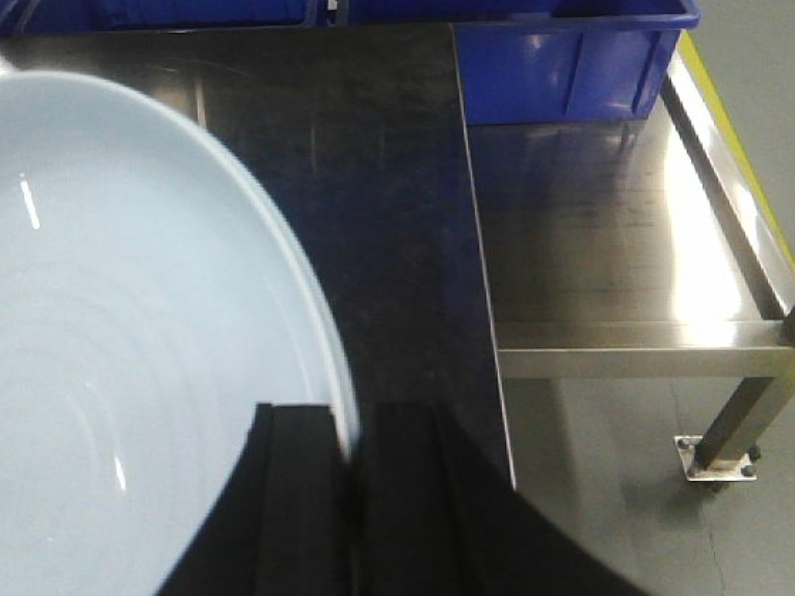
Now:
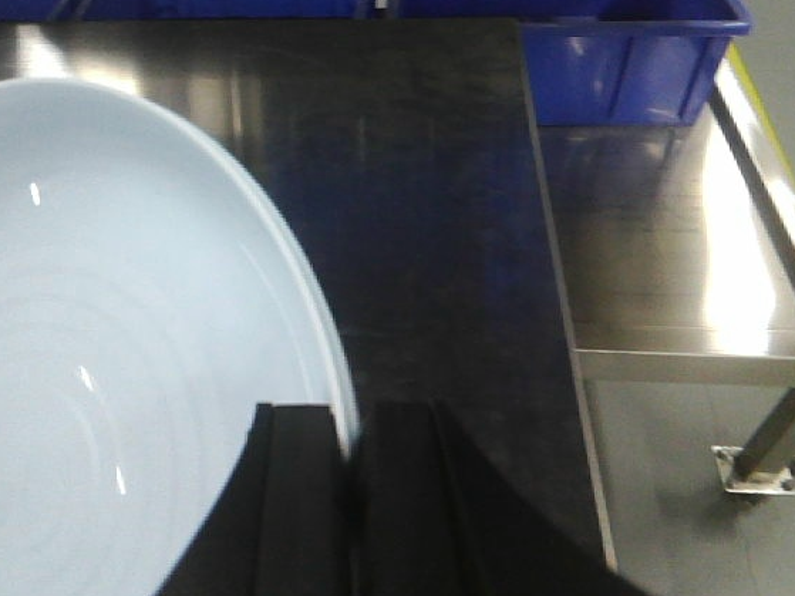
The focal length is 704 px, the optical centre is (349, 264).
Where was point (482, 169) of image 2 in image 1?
[413, 181]
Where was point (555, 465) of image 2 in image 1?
hidden
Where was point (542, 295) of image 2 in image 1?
[468, 310]
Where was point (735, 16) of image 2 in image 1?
[684, 9]
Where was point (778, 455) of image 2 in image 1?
[737, 443]
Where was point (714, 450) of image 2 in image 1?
[676, 440]
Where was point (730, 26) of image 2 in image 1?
[679, 19]
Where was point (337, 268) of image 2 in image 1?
hidden
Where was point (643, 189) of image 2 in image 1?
[598, 185]
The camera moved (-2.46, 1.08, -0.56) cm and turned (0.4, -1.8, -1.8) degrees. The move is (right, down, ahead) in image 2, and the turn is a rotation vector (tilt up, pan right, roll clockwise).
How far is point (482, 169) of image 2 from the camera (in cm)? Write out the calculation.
In image 1: (413, 181)
Lens distortion: small
With the camera's turn undone = (413, 181) rotated by (-0.4, 1.8, 1.8) degrees = (438, 188)
Disparity in x = 438 - 482 = -44 px
Pixels from centre = 438 - 349 = 89 px
Depth = (focal length * move right - pixels from centre * move ahead) / disparity = (704 * (-2.46) - 89 * (-0.56)) / (-44) = (-1731.84 - (-49.84)) / (-44) = -1682 / (-44) = 38.2 cm
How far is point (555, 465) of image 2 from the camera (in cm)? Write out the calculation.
In image 1: hidden, so can't triangulate
Depth by eye ≈ 26.6 cm
